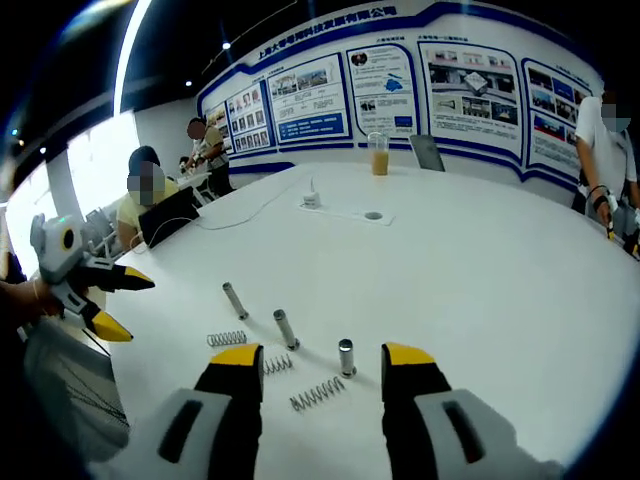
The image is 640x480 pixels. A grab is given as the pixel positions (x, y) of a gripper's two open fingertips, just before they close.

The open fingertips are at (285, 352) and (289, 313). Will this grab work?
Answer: Yes

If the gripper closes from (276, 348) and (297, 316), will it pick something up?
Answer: Yes

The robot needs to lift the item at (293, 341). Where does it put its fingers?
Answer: [[271, 337], [301, 326]]

